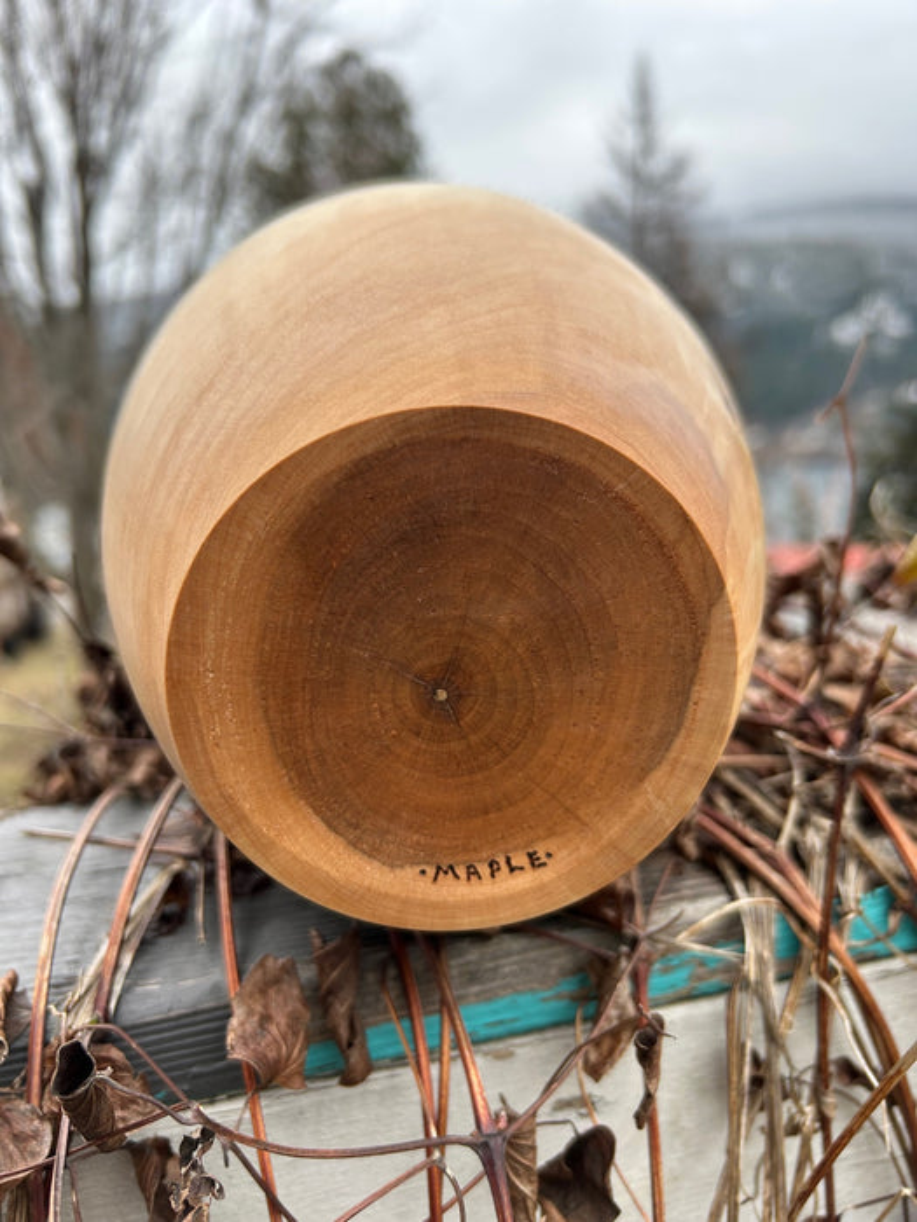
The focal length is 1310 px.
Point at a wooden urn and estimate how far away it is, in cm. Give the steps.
Pixel: (434, 557)
Opposite edges: (371, 191), (496, 919)
Size in the image = √((496 - 371)² + (919 - 191)²) = 739 px
True size ≈ 16.4 cm
Distance = focal length × true size / size in the image = 1310 × 16.4 / 739 = 29.1 cm
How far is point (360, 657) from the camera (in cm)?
28.6
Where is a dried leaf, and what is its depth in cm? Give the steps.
Pixel: (343, 1001)
Opposite edges: (334, 940), (355, 1084)
Size in the image = √((355 - 334)² + (1084 - 940)²) = 146 px
True size ≈ 3.7 cm
Distance = focal length × true size / size in the image = 1310 × 3.7 / 146 = 33.2 cm
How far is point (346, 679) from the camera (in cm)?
28.7
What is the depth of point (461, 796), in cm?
29.8
